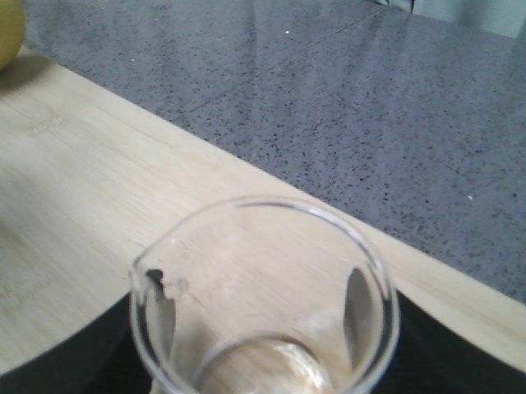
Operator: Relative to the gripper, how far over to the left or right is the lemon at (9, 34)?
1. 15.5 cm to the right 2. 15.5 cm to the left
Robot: 2. 15.5 cm to the left
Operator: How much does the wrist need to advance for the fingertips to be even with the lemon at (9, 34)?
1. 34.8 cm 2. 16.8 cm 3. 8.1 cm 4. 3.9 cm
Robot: 2. 16.8 cm
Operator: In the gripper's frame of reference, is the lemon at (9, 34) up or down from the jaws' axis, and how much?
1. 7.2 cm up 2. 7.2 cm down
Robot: 1. 7.2 cm up
